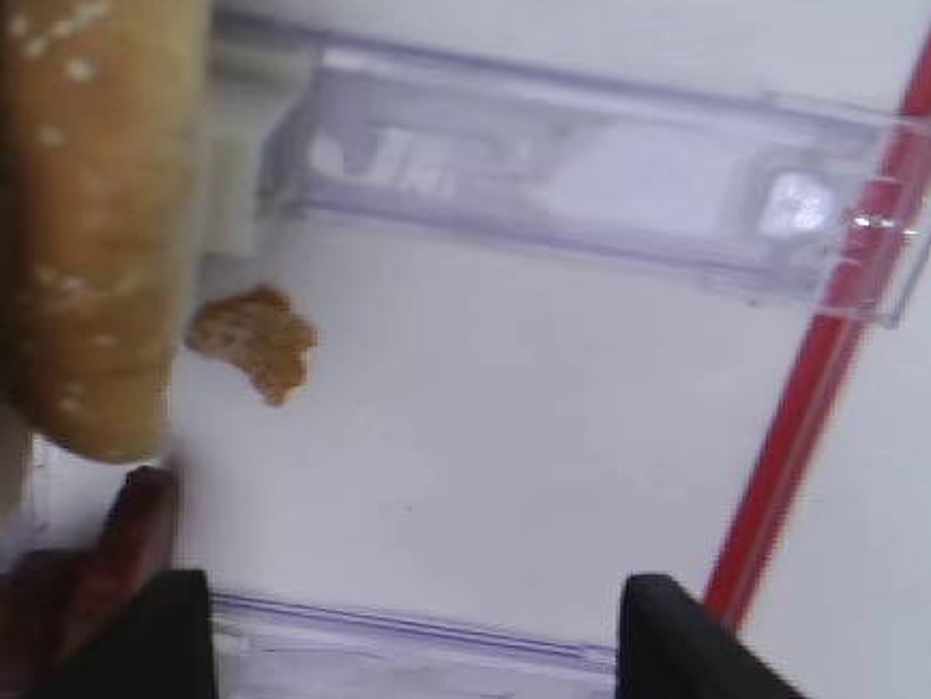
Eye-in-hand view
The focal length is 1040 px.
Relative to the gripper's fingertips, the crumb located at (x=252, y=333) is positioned 1.3 inches to the left, 0.1 inches up and 4.0 inches forward.
